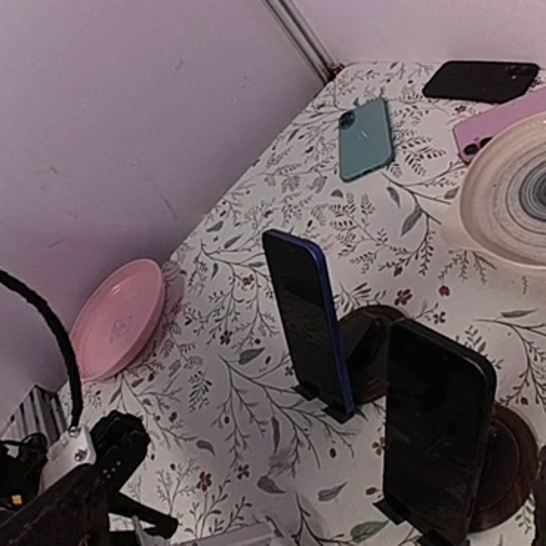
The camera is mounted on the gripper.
### Give the lateral move that would center the gripper on the blue phone at (293, 258). [cm]
left: 1.5

### What forward distance along the gripper's axis separates the fingertips from the blue phone at (293, 258) (cm)?
24.5

